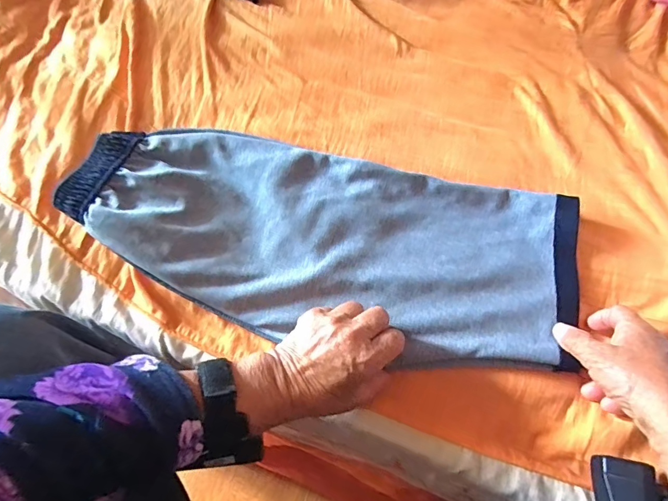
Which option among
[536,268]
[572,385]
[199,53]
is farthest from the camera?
[199,53]

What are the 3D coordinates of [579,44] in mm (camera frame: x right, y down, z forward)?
(335, -281, 529)

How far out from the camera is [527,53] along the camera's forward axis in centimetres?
52.0

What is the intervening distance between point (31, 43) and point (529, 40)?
0.659 metres

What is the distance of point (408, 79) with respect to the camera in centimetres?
50.7

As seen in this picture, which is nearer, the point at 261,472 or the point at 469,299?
the point at 469,299

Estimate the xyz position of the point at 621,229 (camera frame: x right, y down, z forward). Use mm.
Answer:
(314, -23, 423)

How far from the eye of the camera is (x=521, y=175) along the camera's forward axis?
45.3 centimetres

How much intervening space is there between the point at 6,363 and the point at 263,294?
0.195 meters

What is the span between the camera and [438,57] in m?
0.521

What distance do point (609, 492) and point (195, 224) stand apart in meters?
0.403

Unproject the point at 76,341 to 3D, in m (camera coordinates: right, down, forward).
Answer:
(-0.213, 0.076, 0.341)

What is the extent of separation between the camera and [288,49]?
20.70 inches

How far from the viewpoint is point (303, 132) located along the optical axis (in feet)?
1.556

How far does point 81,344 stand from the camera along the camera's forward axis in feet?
1.132

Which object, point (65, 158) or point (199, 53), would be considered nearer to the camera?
point (65, 158)

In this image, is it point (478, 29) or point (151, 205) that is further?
point (478, 29)

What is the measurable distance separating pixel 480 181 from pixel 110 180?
39.5 centimetres

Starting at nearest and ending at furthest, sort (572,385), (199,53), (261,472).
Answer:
(572,385) < (199,53) < (261,472)

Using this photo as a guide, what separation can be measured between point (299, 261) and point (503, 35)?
42.1 cm

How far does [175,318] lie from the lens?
39.9 cm

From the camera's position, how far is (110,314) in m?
0.404

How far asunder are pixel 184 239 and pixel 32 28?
40.5cm
